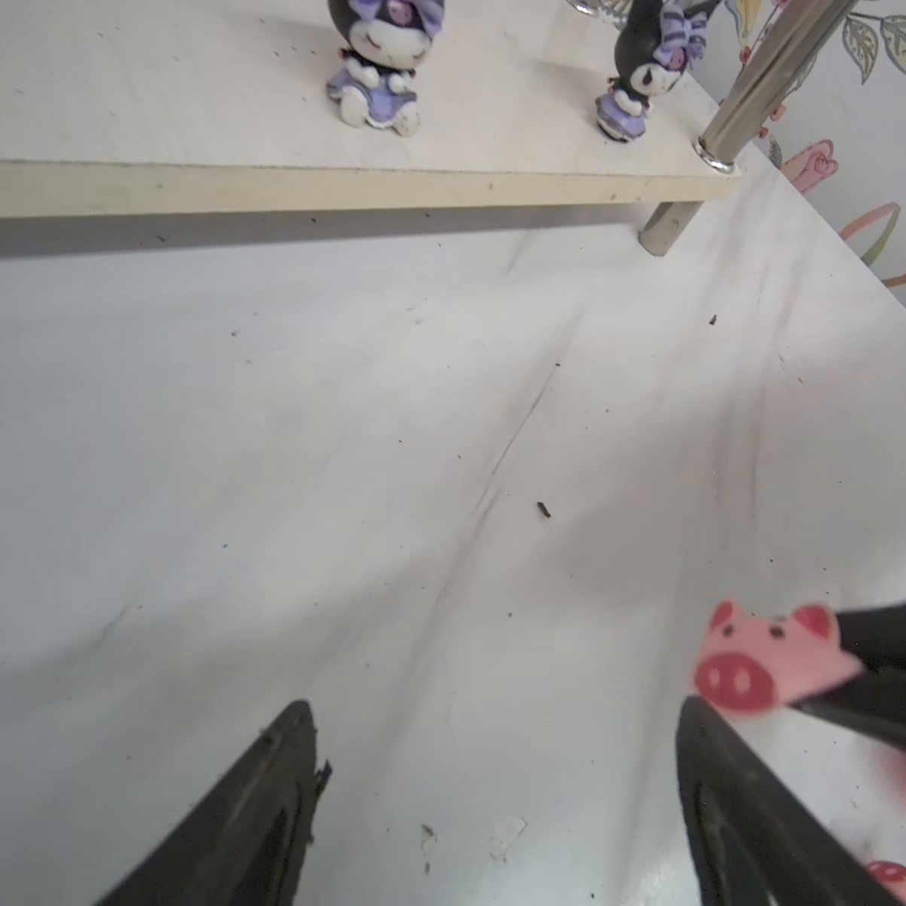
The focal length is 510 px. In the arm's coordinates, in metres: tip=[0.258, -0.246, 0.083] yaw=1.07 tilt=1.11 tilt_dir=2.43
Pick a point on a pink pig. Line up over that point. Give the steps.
Pink pig: pixel (765, 662)
Going straight down, the gripper lands at: (397, 766)
Offset right in the image ≈ 0.059 m
Offset up in the image ≈ 0.013 m
Image right, in the arm's axes = (cos(yaw), sin(yaw)) = (cos(1.07), sin(1.07)) = (0.480, 0.877)
Image up, in the arm's axes = (-sin(yaw), cos(yaw)) = (-0.877, 0.480)
Move = offset right × image right + offset up × image up = 0.059 × (0.480, 0.877) + 0.013 × (-0.877, 0.480) = (0.017, 0.058) m
Goal = tip + move = (0.258, -0.246) + (0.017, 0.058) = (0.275, -0.188) m
Length of the move = √(0.017² + 0.058²) = 0.060 m
Already lined up (within 0.02 m)? 0.060 ≥ 0.02, so no
